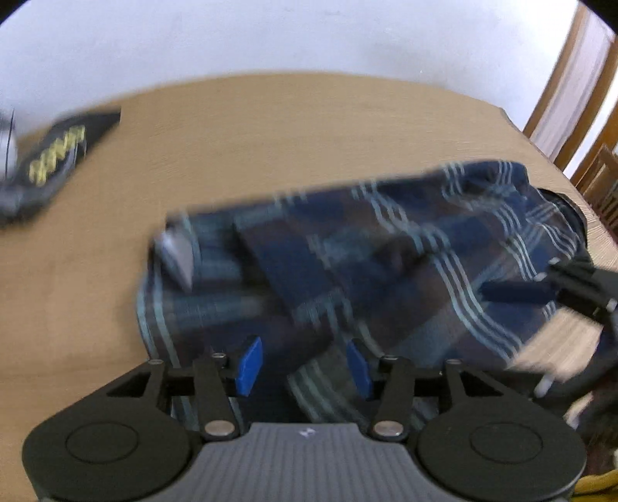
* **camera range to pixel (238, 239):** 238 millimetres
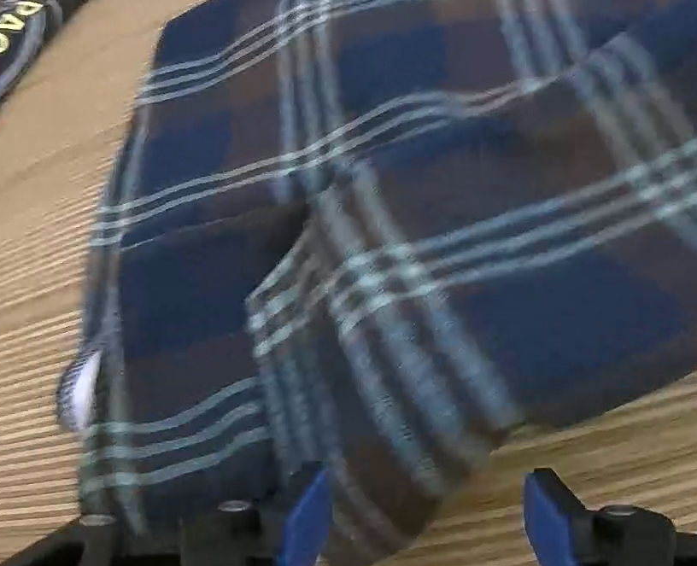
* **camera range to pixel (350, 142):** 294 millimetres
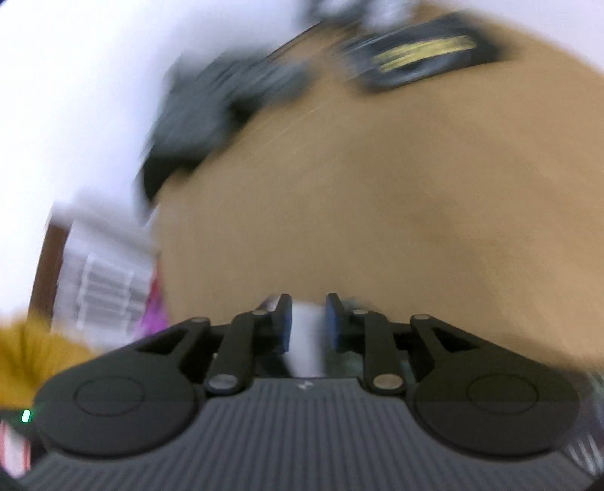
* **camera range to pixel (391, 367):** 66 millimetres
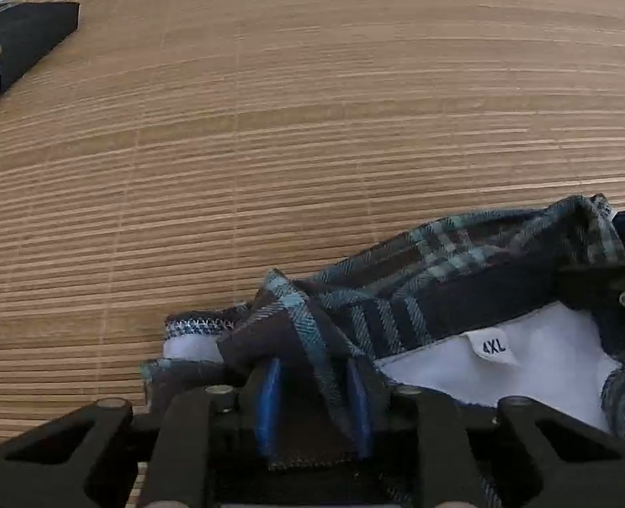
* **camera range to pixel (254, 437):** 93 millimetres
